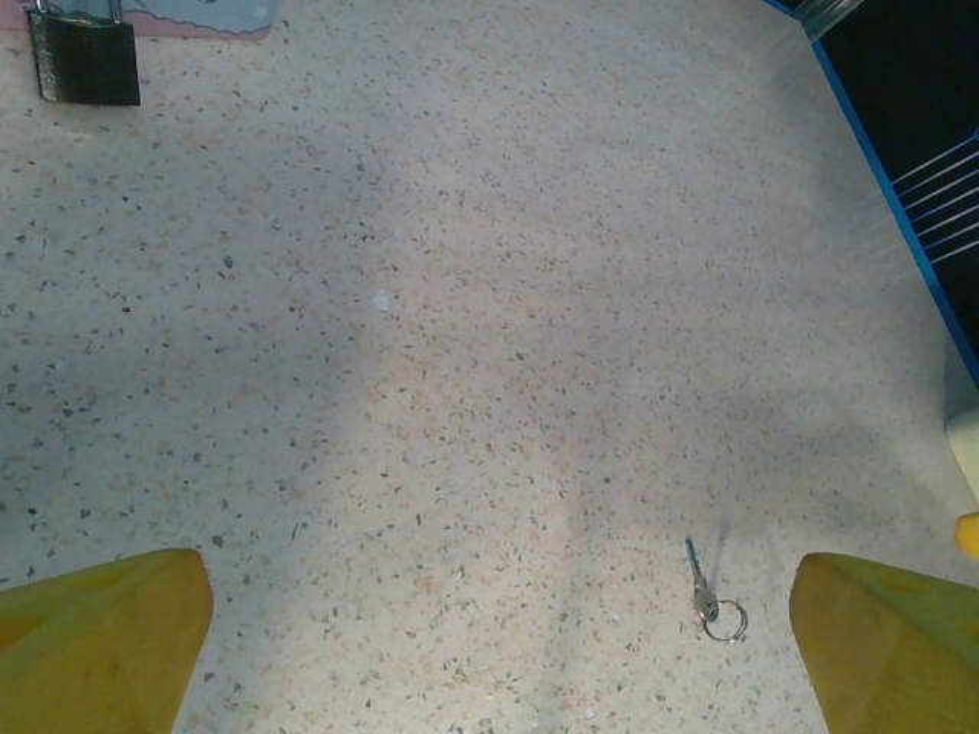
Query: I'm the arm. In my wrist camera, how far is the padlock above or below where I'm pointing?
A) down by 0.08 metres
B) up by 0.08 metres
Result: B) up by 0.08 metres
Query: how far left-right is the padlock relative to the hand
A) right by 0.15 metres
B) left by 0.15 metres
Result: B) left by 0.15 metres
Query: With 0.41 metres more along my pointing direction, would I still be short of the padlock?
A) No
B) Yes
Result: A) No
